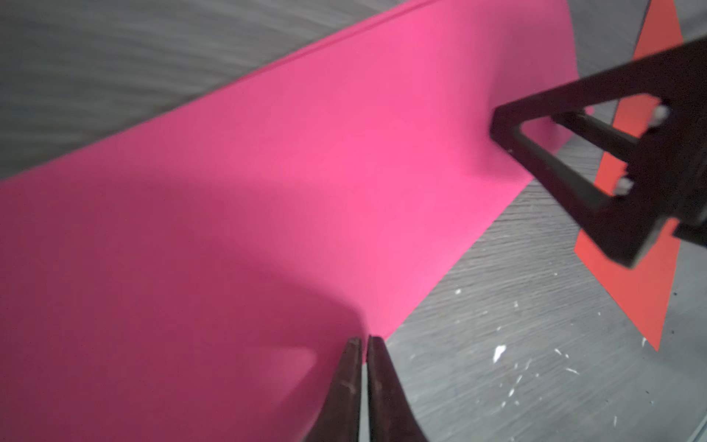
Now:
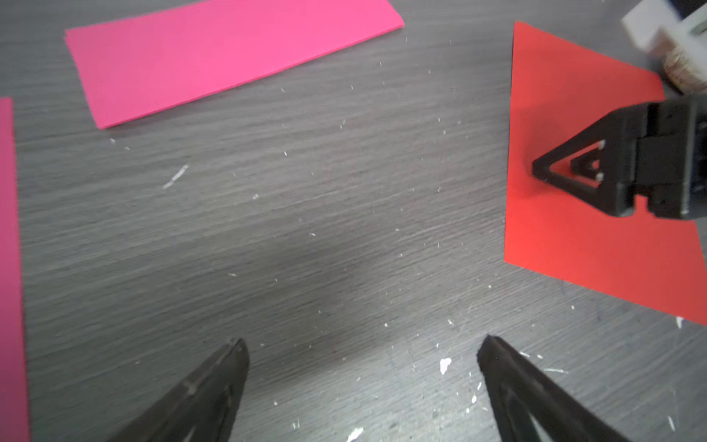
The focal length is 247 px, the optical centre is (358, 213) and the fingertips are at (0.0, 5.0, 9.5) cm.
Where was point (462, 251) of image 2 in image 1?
[547, 225]
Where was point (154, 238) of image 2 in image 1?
out of view
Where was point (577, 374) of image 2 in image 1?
[583, 375]
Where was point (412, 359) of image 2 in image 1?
[472, 340]
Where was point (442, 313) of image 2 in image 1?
[512, 292]
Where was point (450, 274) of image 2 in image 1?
[531, 247]
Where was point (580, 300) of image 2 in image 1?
[605, 308]
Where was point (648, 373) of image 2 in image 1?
[618, 380]
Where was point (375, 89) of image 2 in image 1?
out of view
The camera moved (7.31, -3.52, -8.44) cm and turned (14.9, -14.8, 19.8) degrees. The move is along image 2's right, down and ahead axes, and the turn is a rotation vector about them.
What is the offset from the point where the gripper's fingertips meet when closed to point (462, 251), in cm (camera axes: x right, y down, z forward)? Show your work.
In image 1: (547, 225)
Lens distortion: small
Without the rotation = (547, 225) rotated by (-14.9, 14.8, -19.8) degrees = (682, 204)
Parallax in x = 682 - 462 = 220 px
Pixels from centre = 682 - 358 = 324 px
Depth = (focal length * move right - pixels from centre * move ahead) / parallax = (247 * 7.31 - 324 * (-8.44)) / 220 = (1805.57 - (-2734.56)) / 220 = 4540.13 / 220 = 20.6 cm
Right of the camera ~ 8.6 cm
Down from the camera ~ 3.0 cm
Offset = (right, down, depth) - fingertips = (8.6, 3.0, 20.6) - (0.0, 5.0, 9.5) = (8.6, -2.0, 11.1) cm
Between the fingers? no
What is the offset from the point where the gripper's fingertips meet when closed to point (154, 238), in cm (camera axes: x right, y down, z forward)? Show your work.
In image 1: out of view, so can't triangulate
Estimated depth ~ 17.2 cm
Right of the camera = (x - centre x) * depth / focal length = (154 - 358) * 17.2 / 247 = -14.2 cm
Down from the camera = (y - centre y) * depth / focal length = (238 - 213) * 17.2 / 247 = 1.7 cm
Offset = (right, down, depth) - fingertips = (-14.2, 1.7, 17.2) - (0.0, 5.0, 9.5) = (-14.2, -3.3, 7.7) cm
Between the fingers? no
